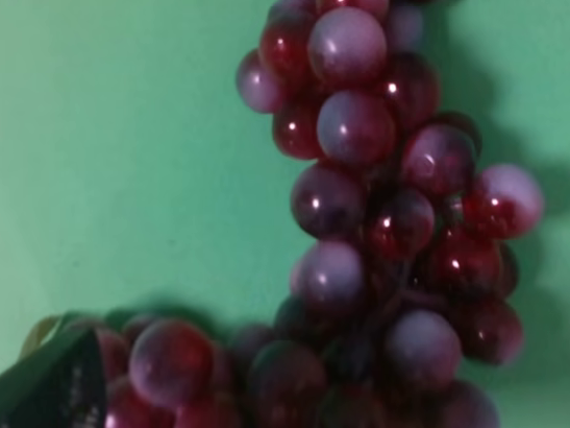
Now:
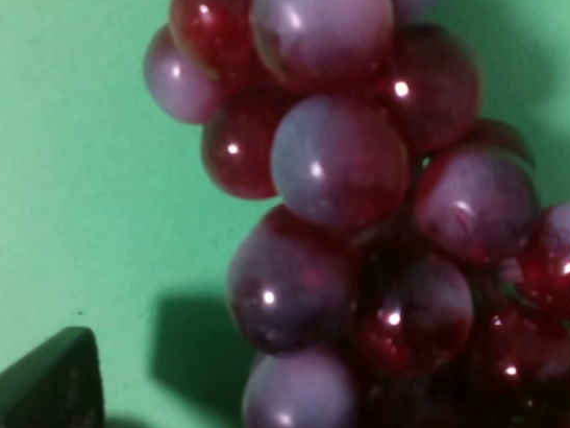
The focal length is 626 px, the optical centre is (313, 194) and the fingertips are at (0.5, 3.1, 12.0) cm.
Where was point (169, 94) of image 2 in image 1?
[252, 95]
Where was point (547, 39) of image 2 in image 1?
[492, 71]
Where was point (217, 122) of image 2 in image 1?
[282, 111]
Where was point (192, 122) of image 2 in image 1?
[265, 112]
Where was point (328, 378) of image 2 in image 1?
[347, 255]
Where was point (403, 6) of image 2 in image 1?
[395, 43]
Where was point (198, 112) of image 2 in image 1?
[270, 105]
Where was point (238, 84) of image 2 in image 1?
[296, 87]
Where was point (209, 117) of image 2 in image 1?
[278, 108]
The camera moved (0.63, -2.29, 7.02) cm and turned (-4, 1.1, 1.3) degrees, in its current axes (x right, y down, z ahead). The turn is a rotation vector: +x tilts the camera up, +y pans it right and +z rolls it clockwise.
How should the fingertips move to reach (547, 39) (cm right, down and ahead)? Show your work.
In image 1: (492, 71)
Lens distortion: small
Without the rotation = (492, 71) rotated by (4, -1.1, -1.3) degrees = (479, 22)
Parallax in x = 479 - 547 = -68 px
Pixels from centre = 479 - 313 = 166 px
Depth = (focal length * move right - pixels from centre * move ahead) / parallax = (626 * 0.63 - 166 * 7.02) / (-68) = (394.38 - 1165.32) / (-68) = -770.94 / (-68) = 11.3 cm
Right of the camera = (x - centre x) * depth / focal length = (547 - 313) * 11.3 / 626 = 4.2 cm
Down from the camera = (y - centre y) * depth / focal length = (39 - 194) * 11.3 / 626 = -2.8 cm
Offset = (right, down, depth) - fingertips = (4.2, -2.8, 11.3) - (0.5, 3.1, 12.0) = (3.7, -5.9, -0.7) cm
Would the fingertips close on that exact spot? no
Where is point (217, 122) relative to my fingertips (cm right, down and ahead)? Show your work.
In image 1: (282, 111)
Lens distortion: small
Without the rotation = (282, 111) rotated by (4, -1.1, -1.3) degrees = (267, 67)
Parallax in y = 67 - 122 = -55 px
Pixels from centre = 67 - 194 = -127 px
Depth = (focal length * move down - pixels from centre * move ahead) / parallax = (626 * (-2.29) - (-127) * 7.02) / (-55) = (-1433.54 - (-891.54)) / (-55) = -542 / (-55) = 9.9 cm
Right of the camera = (x - centre x) * depth / focal length = (217 - 313) * 9.9 / 626 = -1.5 cm
Down from the camera = (y - centre y) * depth / focal length = (122 - 194) * 9.9 / 626 = -1.1 cm
Offset = (right, down, depth) - fingertips = (-1.5, -1.1, 9.9) - (0.5, 3.1, 12.0) = (-2.0, -4.2, -2.1) cm
Would the fingertips close on that exact spot? no
